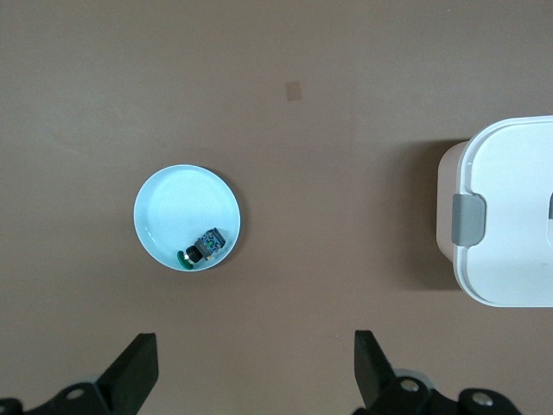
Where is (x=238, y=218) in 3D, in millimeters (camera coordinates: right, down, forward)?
(-68, 12, 566)

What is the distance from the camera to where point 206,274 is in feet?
1.986

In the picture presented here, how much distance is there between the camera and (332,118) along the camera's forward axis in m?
0.548

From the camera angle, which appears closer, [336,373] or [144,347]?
[144,347]

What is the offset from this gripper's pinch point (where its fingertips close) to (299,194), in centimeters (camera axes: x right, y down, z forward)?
(4.5, -9.0, 40.8)

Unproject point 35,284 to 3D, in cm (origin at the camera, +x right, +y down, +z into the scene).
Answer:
(-46.2, 13.8, 63.0)

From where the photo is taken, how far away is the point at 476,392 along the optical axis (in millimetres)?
98

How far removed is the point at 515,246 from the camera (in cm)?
42.1

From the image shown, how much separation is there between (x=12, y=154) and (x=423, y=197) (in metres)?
0.723

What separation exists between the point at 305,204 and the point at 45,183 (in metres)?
0.468

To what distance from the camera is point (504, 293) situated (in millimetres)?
430

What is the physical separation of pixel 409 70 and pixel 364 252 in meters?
0.306

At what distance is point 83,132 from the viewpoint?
0.578 metres

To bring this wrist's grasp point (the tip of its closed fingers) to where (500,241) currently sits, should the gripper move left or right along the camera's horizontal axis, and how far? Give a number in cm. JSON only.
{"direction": "right", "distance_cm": 29.1}

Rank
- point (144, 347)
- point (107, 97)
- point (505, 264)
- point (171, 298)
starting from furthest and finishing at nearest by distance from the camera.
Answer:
point (171, 298) > point (107, 97) > point (505, 264) > point (144, 347)

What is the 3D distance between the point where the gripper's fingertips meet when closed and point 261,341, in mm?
491

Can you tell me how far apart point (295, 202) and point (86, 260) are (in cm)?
40.0

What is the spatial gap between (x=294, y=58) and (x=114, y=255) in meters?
0.468

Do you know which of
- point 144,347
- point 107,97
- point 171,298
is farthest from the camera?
point 171,298

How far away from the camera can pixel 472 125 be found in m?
0.536

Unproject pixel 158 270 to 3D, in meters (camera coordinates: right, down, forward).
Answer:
(-0.220, 0.108, 0.610)

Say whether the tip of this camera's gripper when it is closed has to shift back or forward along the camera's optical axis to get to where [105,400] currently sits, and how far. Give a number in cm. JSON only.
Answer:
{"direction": "back", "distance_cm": 5.9}

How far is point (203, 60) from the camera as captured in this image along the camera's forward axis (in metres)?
0.546

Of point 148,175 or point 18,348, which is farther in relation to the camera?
point 18,348

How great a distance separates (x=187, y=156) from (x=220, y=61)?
164 millimetres

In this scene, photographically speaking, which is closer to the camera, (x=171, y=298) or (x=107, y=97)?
(x=107, y=97)

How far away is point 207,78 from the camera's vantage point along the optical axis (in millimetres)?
550
